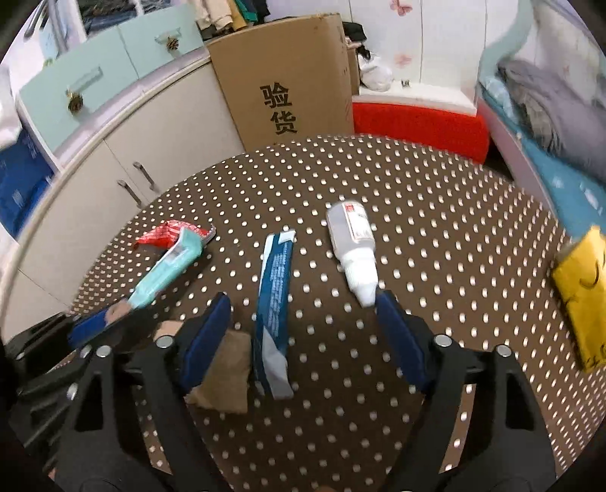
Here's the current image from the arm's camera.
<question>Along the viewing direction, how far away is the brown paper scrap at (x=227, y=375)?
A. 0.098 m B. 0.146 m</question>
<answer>A. 0.098 m</answer>
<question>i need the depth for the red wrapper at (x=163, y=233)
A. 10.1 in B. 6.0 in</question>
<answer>B. 6.0 in</answer>
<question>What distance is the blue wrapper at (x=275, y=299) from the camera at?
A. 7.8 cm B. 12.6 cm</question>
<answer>B. 12.6 cm</answer>
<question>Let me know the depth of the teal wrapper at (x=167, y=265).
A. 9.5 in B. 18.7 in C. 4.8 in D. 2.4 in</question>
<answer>C. 4.8 in</answer>
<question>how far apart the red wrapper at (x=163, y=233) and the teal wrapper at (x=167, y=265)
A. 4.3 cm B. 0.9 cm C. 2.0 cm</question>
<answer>A. 4.3 cm</answer>
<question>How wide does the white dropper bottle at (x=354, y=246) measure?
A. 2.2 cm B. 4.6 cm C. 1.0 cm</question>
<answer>A. 2.2 cm</answer>
